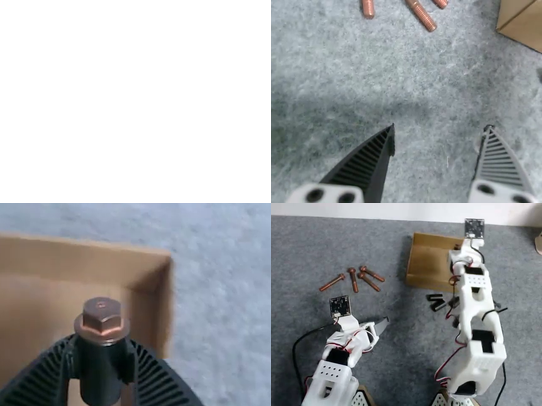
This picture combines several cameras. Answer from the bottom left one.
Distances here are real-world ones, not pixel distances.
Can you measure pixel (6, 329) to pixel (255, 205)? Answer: 27.2 centimeters
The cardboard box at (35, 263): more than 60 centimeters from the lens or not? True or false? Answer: false
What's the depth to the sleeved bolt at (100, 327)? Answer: 10.8 centimeters
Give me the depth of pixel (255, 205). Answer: 30.2 centimeters
